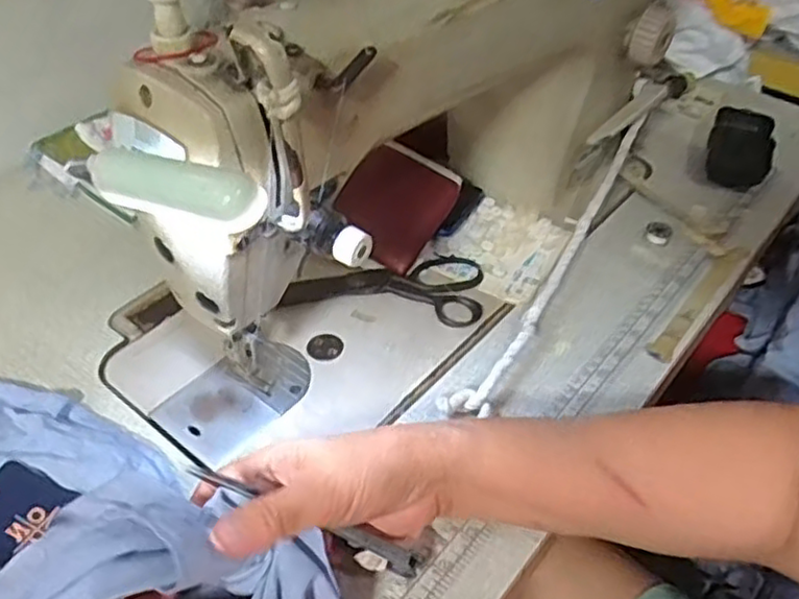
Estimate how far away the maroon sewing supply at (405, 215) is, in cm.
55.1
